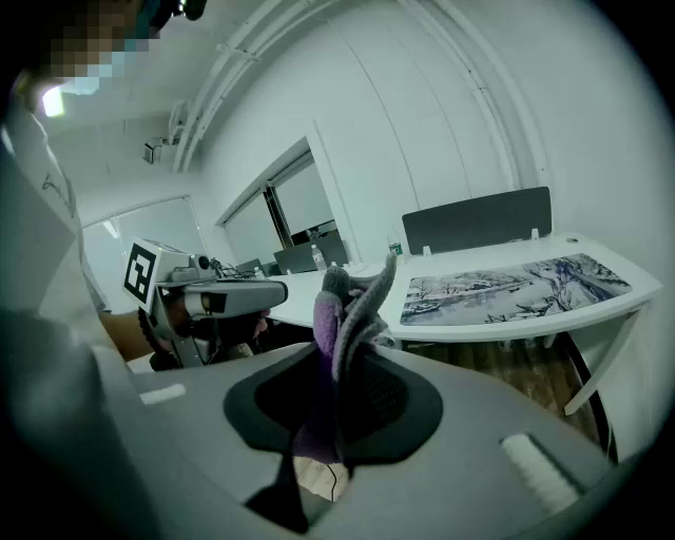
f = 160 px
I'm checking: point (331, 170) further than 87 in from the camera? no
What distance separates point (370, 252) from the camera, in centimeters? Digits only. 111.2
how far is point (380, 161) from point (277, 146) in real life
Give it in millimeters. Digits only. 887
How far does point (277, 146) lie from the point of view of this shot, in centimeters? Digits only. 111.2
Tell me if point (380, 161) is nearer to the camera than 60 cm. no
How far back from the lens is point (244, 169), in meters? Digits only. 1.405
